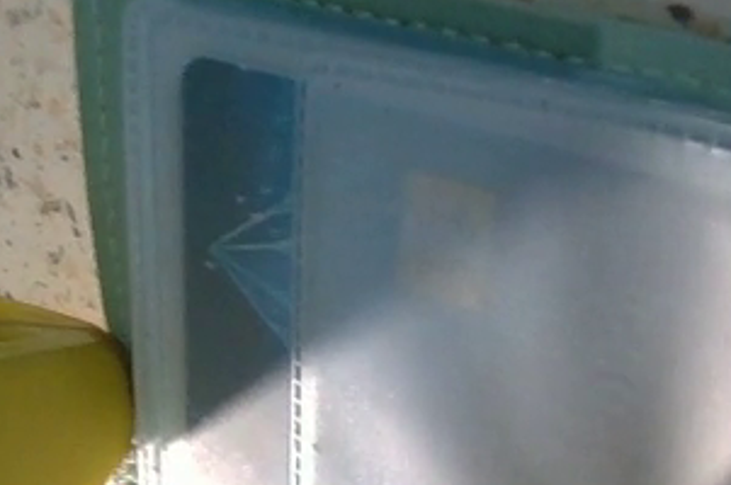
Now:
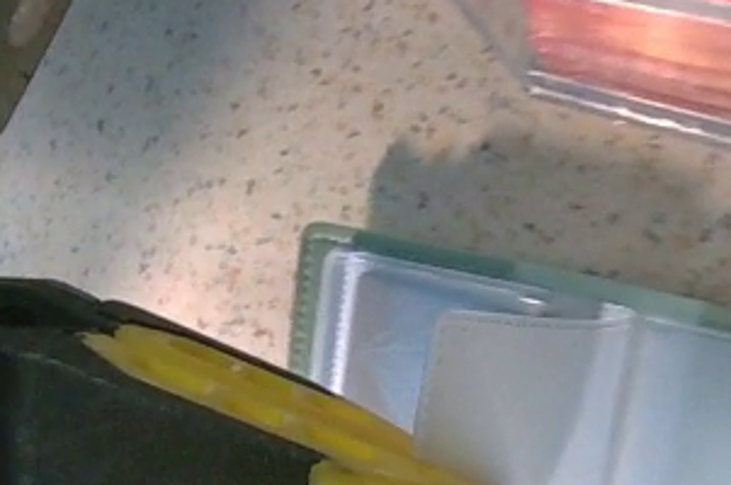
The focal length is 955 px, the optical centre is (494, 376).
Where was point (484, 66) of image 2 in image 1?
out of view
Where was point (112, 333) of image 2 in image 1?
moved
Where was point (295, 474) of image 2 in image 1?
moved
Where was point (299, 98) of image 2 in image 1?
out of view
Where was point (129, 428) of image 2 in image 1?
moved
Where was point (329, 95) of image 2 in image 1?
out of view
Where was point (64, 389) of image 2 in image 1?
moved
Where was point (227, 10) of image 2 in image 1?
out of view
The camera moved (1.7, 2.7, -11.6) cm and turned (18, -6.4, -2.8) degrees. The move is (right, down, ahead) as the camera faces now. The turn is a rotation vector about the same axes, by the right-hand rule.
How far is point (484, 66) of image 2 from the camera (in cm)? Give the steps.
In image 1: out of view, so can't triangulate
Depth by eye ≈ 19.8 cm
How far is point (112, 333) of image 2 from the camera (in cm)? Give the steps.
In image 1: it moved, so can't triangulate
Depth by eye ≈ 13.8 cm
